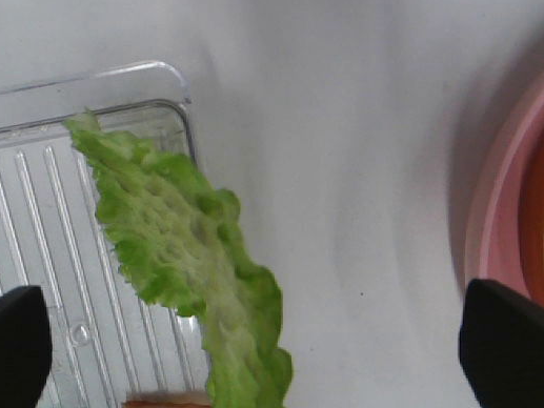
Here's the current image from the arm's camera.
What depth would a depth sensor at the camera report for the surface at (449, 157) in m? Roughly 0.211 m.
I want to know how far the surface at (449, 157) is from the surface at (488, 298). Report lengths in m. About 0.110 m apart.
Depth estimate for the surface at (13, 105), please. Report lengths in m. It's roughly 0.194 m from the lens.
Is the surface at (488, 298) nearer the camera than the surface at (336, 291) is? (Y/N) Y
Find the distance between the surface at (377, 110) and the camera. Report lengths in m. It's roughly 0.205 m from the lens.
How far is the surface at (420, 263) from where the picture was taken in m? That's 0.219 m.
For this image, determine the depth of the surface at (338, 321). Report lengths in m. 0.221 m.
